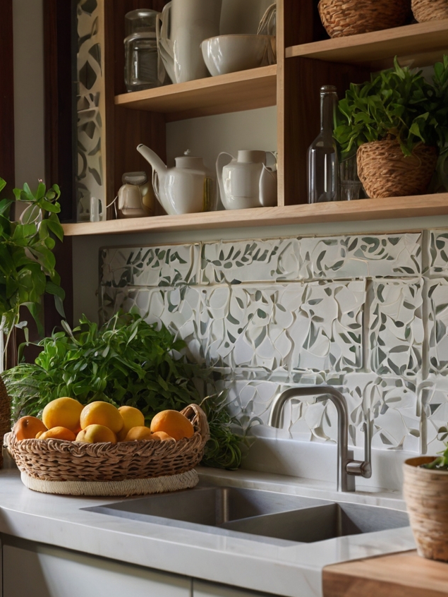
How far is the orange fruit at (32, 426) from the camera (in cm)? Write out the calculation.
Endpoints: (14, 428), (46, 428)
Actual size ≈ 7.1 cm
Size in pixels = 46 - 14 = 32 px
Focal length ≈ 960 px
Distance = focal length · actual size / size in pixels = 960 · 7.1 / 32 = 213.0 cm
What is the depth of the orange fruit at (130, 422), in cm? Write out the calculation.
Endpoints: (123, 405), (123, 440)
Actual size ≈ 7.6 cm
Size in pixels = 440 - 405 = 35 px
Distance = focal length · actual size / size in pixels = 960 · 7.6 / 35 = 208.5 cm
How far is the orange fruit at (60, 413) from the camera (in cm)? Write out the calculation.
Endpoints: (42, 415), (80, 415)
Actual size ≈ 8.4 cm
Size in pixels = 80 - 42 = 38 px
Distance = focal length · actual size / size in pixels = 960 · 8.4 / 38 = 212.2 cm
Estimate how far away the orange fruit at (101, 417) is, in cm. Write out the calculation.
Endpoints: (79, 419), (123, 419)
Actual size ≈ 9.2 cm
Size in pixels = 123 - 79 = 44 px
Distance = focal length · actual size / size in pixels = 960 · 9.2 / 44 = 200.7 cm
